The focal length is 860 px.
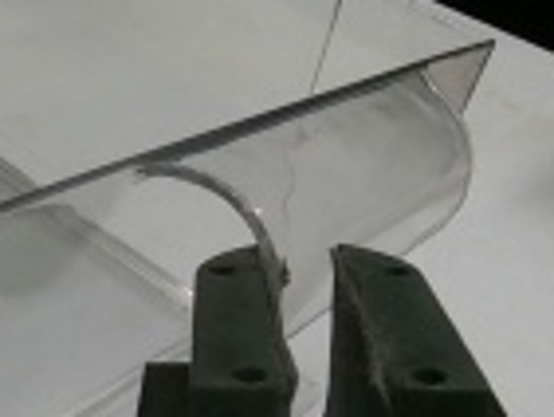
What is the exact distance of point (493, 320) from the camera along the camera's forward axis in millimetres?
292

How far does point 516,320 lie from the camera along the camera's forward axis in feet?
0.971

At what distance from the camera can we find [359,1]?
201 mm

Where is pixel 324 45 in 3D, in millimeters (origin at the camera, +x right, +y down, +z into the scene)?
(11, -38, 205)

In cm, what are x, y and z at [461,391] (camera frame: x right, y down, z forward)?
(1.6, 1.6, 7.6)

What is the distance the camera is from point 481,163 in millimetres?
410

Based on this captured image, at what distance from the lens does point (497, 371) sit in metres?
0.266

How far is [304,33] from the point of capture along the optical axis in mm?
202

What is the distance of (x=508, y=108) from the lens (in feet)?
1.598

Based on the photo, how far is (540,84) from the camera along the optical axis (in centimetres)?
54.4

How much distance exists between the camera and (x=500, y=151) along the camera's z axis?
1.411 feet
